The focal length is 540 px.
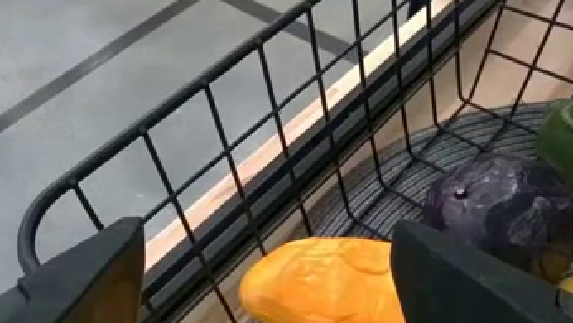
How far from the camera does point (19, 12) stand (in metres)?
1.89

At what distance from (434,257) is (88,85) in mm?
1656

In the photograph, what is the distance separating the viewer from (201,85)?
0.610ft

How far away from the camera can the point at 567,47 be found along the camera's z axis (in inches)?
14.79

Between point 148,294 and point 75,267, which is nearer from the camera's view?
point 75,267

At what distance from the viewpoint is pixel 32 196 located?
133.5 cm

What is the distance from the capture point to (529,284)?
0.267 ft

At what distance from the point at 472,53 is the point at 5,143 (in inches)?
56.29

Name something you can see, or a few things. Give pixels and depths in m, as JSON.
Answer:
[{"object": "purple ball", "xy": [504, 211], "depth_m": 0.234}, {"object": "orange mango", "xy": [335, 297], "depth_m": 0.214}]

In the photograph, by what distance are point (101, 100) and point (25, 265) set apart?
1512mm

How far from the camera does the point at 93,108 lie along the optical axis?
1.53m

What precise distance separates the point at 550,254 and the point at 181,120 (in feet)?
4.36

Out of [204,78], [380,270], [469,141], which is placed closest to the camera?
[204,78]

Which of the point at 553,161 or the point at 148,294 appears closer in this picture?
the point at 148,294

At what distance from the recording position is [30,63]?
1691 millimetres

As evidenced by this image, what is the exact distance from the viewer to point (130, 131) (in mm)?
173

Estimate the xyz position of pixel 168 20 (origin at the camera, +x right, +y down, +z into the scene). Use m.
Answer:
(-0.407, -0.481, 1.793)

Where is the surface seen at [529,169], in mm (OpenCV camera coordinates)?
(105, 4, 246)
